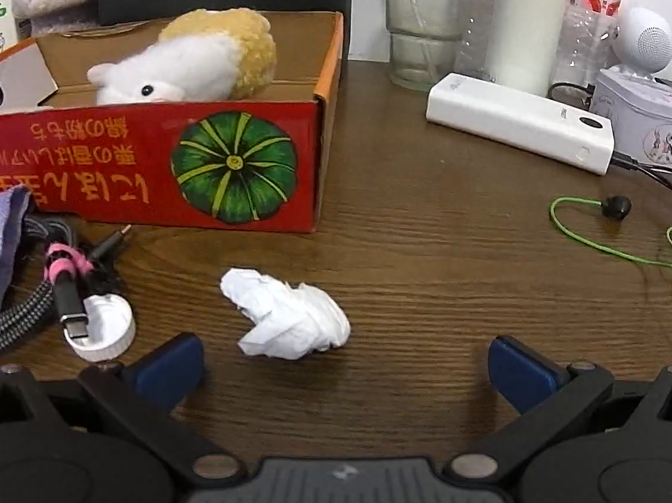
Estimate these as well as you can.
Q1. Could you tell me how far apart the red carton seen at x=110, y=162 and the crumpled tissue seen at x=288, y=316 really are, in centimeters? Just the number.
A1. 12.2

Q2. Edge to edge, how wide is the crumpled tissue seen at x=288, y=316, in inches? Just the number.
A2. 1.0

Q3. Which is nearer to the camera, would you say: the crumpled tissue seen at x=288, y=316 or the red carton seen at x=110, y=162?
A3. crumpled tissue

